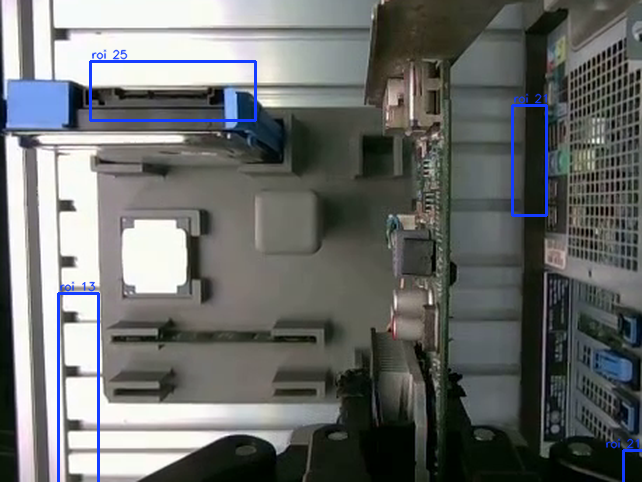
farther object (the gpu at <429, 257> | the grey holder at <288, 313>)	The grey holder.
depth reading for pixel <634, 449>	24.0 cm.
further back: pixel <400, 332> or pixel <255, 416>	Pixel <255, 416>.
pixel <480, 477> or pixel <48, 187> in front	Pixel <480, 477>.
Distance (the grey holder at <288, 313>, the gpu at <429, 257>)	27.0 cm.
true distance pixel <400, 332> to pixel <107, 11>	35.7 cm.
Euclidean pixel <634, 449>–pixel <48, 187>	39.8 cm.
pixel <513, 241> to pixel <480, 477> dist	31.3 cm.
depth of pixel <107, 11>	39.7 cm.
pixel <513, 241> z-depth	38.0 cm.
